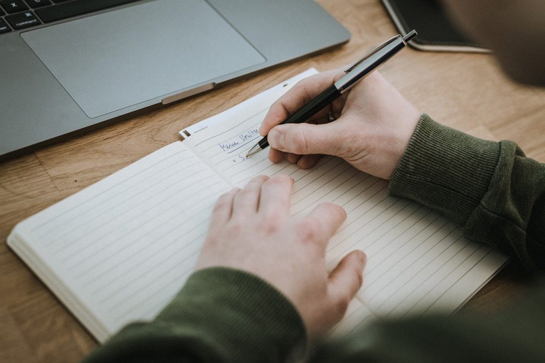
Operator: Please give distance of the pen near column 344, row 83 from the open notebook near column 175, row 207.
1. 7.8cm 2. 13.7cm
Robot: 2.
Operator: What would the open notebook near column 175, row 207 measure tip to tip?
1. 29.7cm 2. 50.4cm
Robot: 1.
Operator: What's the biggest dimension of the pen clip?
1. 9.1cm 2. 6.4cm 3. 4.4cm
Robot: 3.
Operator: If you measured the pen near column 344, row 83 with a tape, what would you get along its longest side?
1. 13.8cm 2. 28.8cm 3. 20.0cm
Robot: 1.
